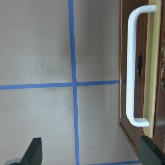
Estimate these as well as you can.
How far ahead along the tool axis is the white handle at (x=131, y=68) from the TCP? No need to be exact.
Approx. 7 cm
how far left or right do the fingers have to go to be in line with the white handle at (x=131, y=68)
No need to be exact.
6 cm right
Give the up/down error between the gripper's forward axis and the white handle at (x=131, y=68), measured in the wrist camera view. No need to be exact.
7 cm up
